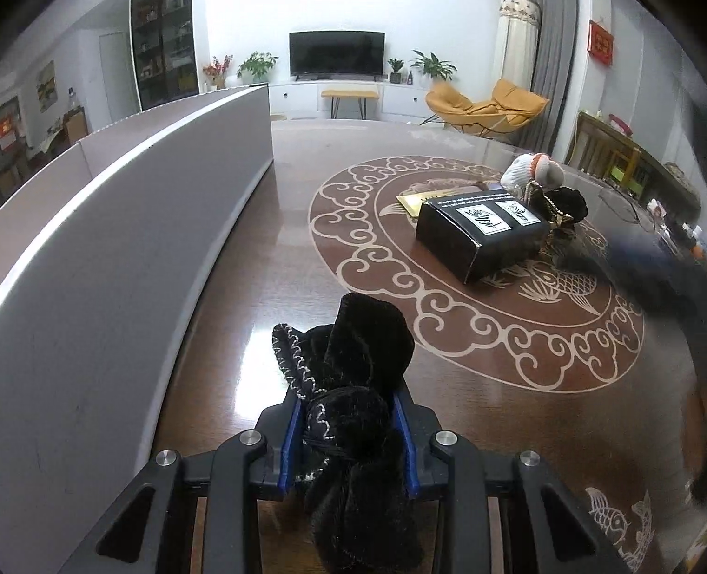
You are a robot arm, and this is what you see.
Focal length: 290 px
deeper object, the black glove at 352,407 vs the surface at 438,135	The surface at 438,135.
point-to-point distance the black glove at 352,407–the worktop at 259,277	11.8 cm.
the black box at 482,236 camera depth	16.4 cm.
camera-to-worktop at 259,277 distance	17.8 cm.
